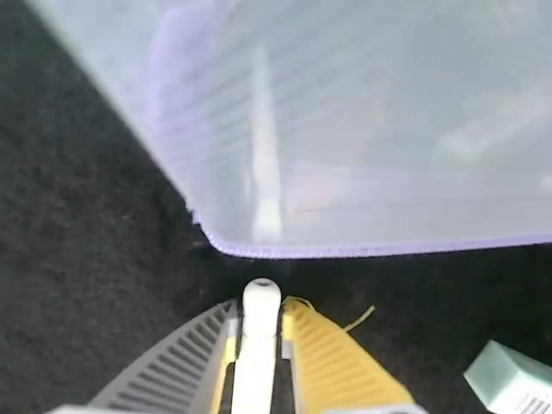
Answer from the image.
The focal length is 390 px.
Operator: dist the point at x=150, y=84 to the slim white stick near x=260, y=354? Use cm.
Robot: Just about 8.4 centimetres.
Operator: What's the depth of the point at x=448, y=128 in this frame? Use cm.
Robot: Roughly 11.2 centimetres.
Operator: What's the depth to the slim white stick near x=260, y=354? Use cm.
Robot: It's roughly 11.7 centimetres from the lens.
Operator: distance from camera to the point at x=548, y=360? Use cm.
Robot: 13.6 centimetres from the camera.
